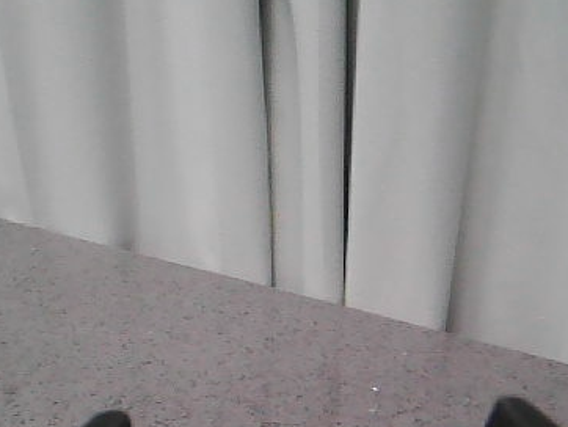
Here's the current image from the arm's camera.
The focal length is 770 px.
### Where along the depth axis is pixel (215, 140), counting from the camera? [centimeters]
71.0 centimeters

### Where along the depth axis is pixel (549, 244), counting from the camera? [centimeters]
61.2 centimeters

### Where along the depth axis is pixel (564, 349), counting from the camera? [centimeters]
62.2 centimeters

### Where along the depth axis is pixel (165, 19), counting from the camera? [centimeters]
71.7 centimeters

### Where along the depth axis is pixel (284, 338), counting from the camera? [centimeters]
64.6 centimeters

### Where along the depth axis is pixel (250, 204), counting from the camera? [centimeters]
71.8 centimeters

